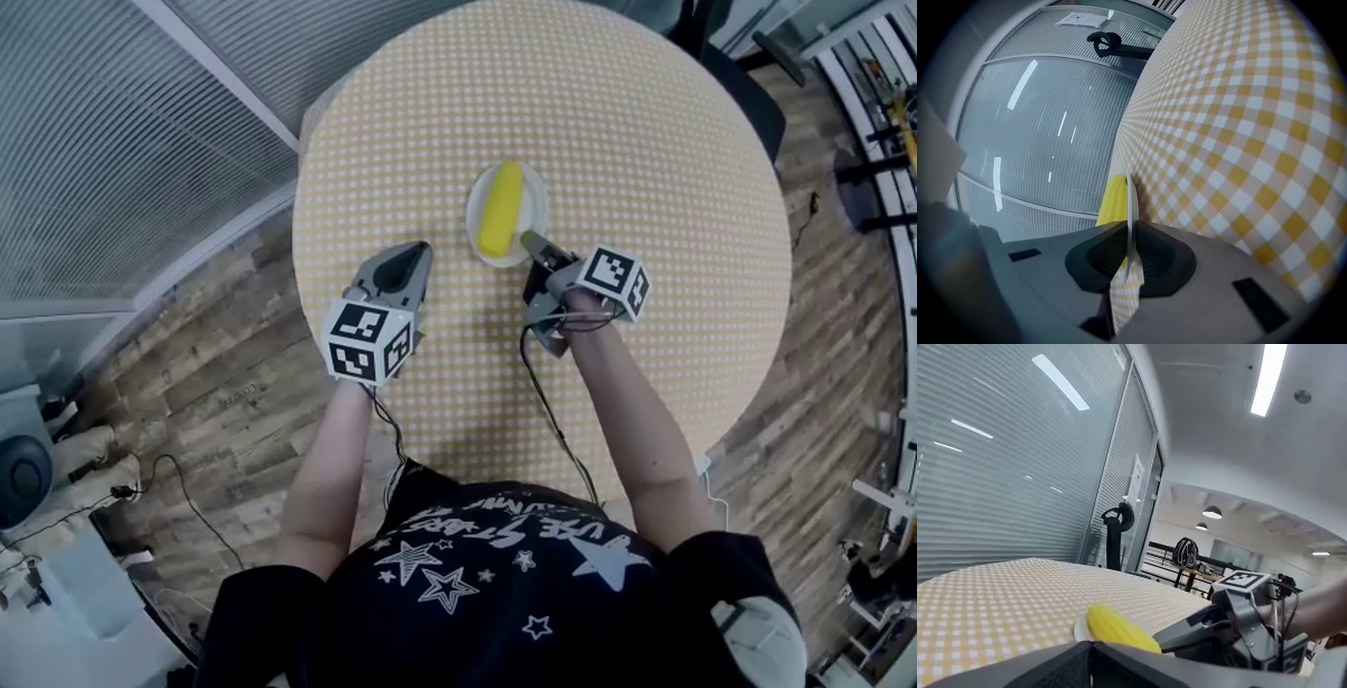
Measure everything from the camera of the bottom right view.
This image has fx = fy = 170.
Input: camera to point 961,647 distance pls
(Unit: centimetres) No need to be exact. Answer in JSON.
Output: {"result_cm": 9}
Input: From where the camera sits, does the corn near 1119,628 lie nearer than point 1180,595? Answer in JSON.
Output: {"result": true}
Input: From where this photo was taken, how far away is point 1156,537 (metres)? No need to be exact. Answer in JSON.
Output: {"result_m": 4.96}
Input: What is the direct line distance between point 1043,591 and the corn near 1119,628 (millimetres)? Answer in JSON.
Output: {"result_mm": 233}
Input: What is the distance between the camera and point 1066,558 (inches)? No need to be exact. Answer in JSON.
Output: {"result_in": 36}
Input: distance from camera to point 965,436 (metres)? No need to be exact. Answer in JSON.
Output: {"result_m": 0.34}
